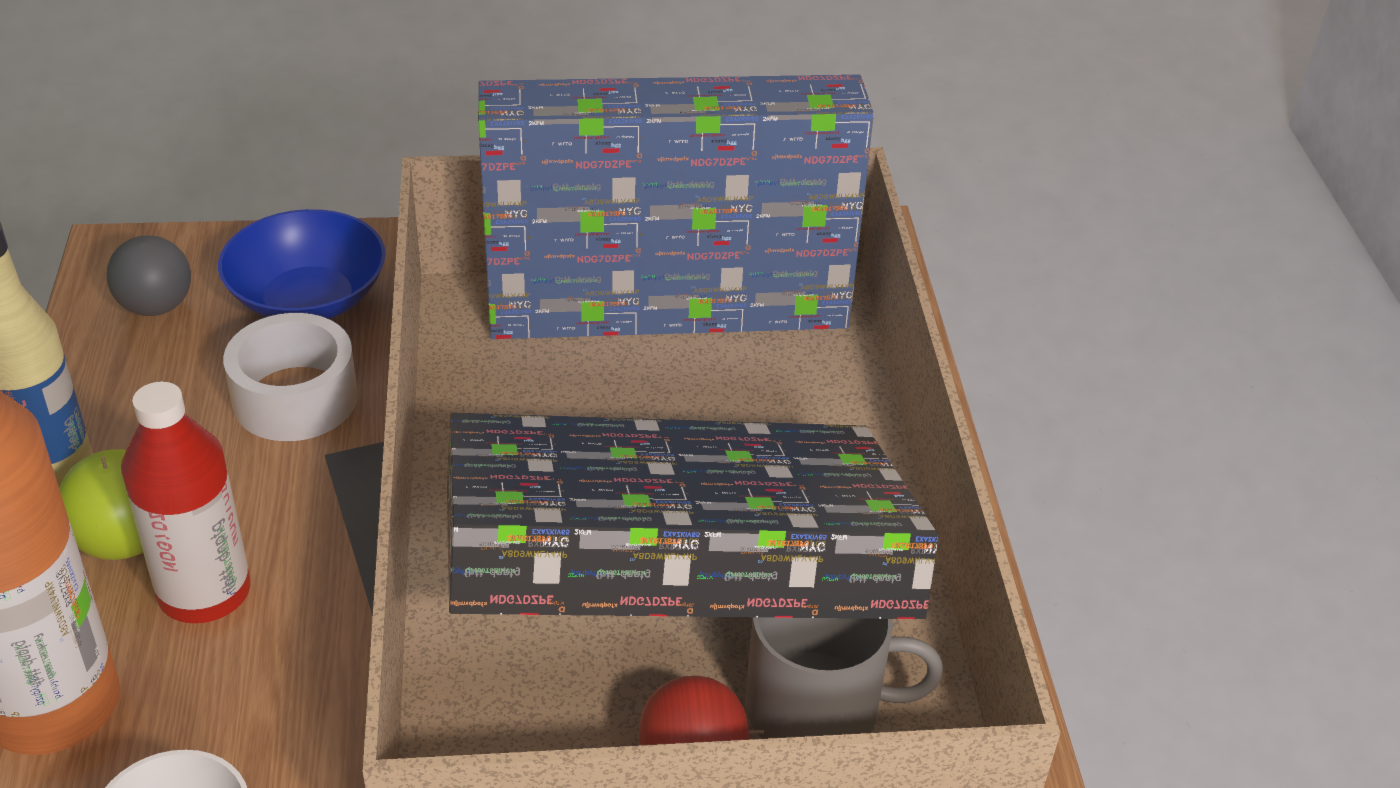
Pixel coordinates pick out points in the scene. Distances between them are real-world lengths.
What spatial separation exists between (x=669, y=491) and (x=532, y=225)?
0.352 metres

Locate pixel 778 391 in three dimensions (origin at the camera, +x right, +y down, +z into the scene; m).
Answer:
(0.064, -0.002, 1.357)

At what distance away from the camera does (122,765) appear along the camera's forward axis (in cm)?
107.5

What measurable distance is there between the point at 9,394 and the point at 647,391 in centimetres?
47.5

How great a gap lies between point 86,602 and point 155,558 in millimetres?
83

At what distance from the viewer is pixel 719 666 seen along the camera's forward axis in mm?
1148

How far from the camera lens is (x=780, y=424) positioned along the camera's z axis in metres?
1.177

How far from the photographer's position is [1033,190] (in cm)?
280.9

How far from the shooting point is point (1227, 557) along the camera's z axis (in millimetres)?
2210

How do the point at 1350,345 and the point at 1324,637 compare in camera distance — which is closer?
the point at 1324,637

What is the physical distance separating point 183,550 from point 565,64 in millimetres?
2057

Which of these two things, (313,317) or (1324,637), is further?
(1324,637)

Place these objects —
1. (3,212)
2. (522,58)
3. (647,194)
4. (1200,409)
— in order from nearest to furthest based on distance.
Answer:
(647,194), (1200,409), (3,212), (522,58)

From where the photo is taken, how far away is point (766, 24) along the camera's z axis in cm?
317.6

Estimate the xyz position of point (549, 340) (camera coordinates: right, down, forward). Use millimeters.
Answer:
(-125, -44, 1393)

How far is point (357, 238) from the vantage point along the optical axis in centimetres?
144.1

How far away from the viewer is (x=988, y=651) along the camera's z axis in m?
1.102

